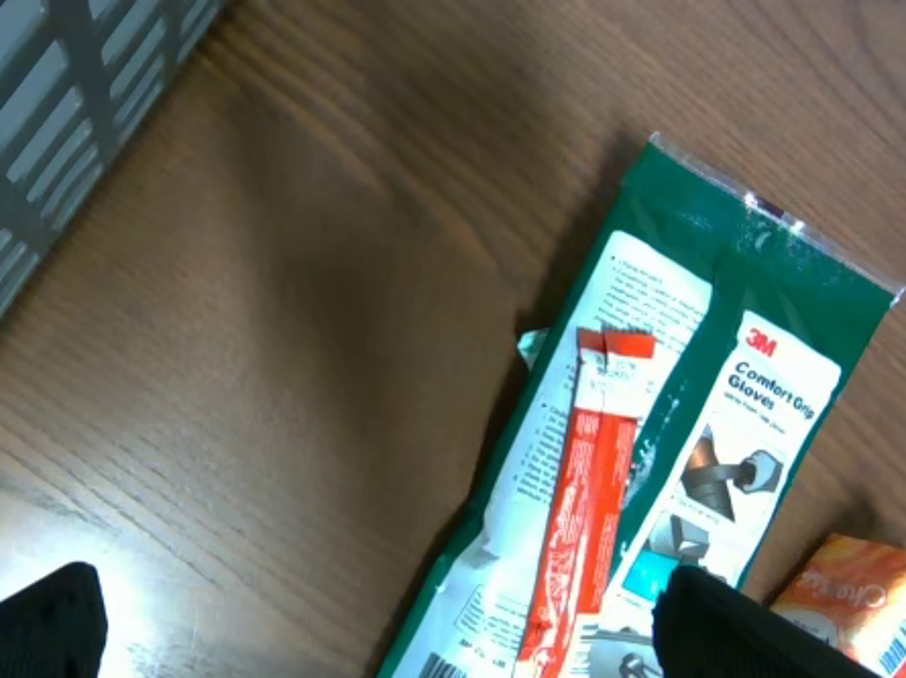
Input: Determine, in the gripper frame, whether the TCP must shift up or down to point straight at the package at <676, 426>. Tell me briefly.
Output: Move down.
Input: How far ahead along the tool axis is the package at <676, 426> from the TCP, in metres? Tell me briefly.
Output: About 0.166 meters, forward only.
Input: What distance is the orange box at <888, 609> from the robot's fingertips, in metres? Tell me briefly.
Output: 0.298 meters from the fingertips.
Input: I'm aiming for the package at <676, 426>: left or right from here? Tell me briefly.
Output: Confirmed: right.
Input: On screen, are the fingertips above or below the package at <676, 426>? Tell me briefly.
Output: The fingertips appear below the package at <676, 426> in the image.
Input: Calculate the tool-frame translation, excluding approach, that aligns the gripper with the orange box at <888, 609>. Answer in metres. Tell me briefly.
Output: Move the gripper 0.221 meters right and 0.145 meters down.
